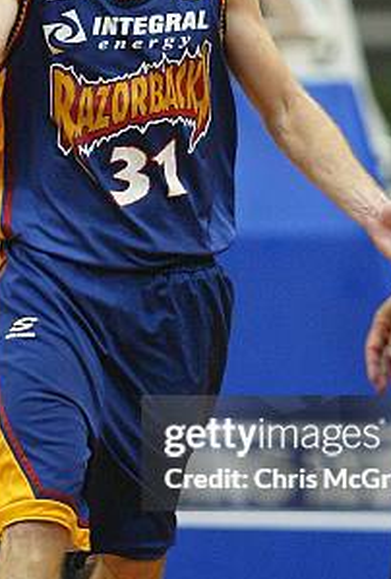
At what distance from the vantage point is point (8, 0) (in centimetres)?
1001

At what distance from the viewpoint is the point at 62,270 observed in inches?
393

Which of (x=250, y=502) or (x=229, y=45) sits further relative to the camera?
(x=250, y=502)

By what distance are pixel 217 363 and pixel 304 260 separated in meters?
10.6

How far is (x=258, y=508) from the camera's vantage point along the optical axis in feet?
70.2

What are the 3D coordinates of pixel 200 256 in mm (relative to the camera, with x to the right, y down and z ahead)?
(11, -72, 10328)

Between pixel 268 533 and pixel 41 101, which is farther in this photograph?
pixel 268 533

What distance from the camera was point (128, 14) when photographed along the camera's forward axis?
33.5ft

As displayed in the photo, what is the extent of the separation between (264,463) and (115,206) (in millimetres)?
6805

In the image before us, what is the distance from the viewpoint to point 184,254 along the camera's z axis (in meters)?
10.3

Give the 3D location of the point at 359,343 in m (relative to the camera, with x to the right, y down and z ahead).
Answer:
(0.72, 0.24, 20.89)

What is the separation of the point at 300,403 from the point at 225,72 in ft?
19.9

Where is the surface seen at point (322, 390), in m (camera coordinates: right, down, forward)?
(0.53, 0.42, 19.97)

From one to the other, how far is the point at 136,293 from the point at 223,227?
50 cm

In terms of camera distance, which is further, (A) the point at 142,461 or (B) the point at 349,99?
(B) the point at 349,99

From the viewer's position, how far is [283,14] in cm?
2624

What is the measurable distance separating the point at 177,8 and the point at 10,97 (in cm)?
44

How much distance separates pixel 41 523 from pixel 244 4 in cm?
169

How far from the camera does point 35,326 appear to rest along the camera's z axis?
9.79 metres

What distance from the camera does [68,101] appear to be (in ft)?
33.1

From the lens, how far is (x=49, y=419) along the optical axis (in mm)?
9535
